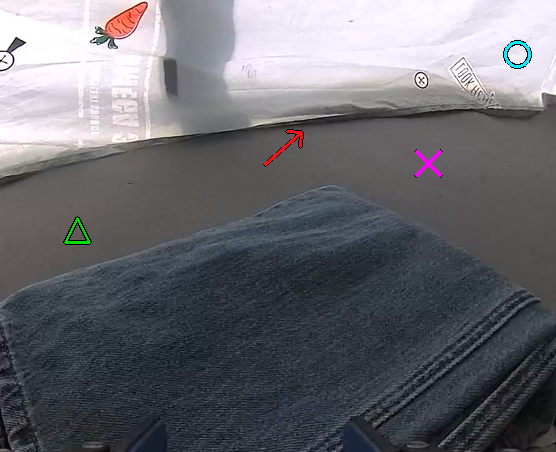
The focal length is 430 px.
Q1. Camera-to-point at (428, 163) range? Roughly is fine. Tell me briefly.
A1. I'd estimate 20 inches.

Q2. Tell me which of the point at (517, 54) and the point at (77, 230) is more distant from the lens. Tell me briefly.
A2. The point at (517, 54) lies farther out.

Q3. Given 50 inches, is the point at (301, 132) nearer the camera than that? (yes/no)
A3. Yes

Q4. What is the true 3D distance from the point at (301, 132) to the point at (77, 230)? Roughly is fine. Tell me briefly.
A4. Approximately 12 inches.

